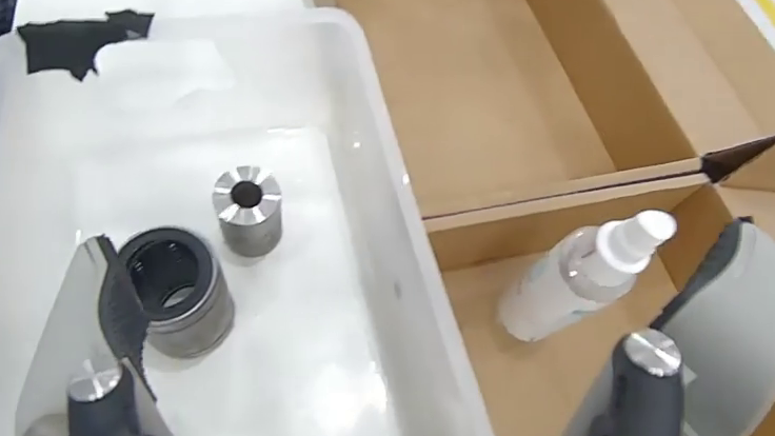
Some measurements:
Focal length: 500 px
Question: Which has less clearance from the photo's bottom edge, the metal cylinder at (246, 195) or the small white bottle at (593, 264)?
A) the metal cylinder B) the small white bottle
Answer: B) the small white bottle

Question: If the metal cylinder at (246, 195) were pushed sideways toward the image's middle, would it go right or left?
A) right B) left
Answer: A) right

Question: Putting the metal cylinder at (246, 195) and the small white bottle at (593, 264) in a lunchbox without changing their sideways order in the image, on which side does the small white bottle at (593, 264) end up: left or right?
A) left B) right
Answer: B) right

